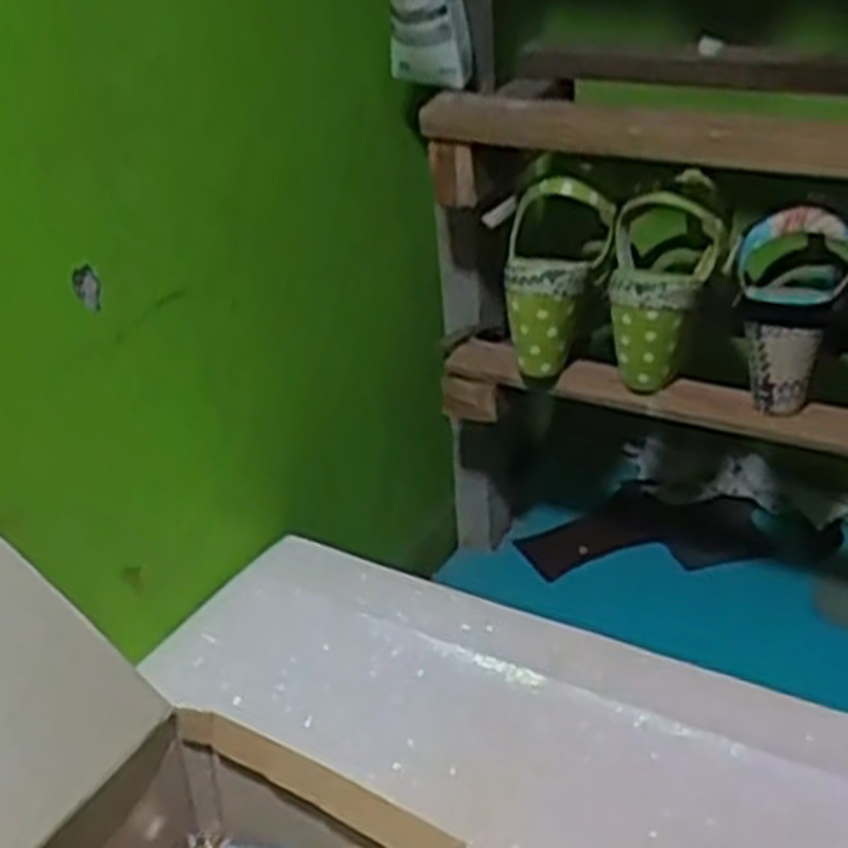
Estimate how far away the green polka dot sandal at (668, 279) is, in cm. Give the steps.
Opposite edges: (699, 201), (624, 386)
True size ~ 14.6 cm
Size in pixels = sqrt((699 - 624)**2 + (386 - 201)**2) = 200 px
Focal length ~ 1130 px
Distance = focal length * true size / size in pixels = 1130 * 14.6 / 200 = 82.5 cm
